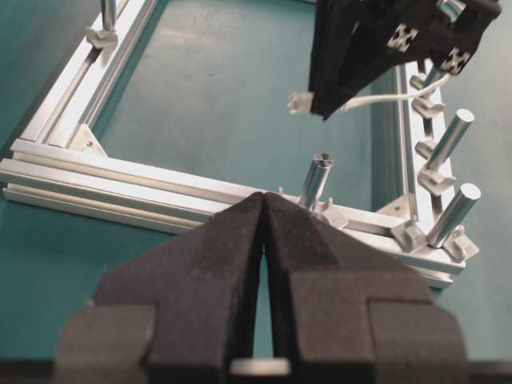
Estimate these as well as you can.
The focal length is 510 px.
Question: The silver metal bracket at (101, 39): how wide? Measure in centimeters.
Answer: Close to 1.7 cm.

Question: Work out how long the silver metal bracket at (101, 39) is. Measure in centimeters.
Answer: It comes to about 2.5 cm.

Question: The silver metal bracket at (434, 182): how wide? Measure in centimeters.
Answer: My estimate is 2.3 cm.

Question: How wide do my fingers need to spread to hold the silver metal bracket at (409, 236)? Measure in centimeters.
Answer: Somewhere near 1.6 cm.

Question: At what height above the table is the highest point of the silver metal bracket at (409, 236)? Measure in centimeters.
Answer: It reaches 3.2 cm.

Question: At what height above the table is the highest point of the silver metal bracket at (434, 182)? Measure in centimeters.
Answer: It reaches 3.2 cm.

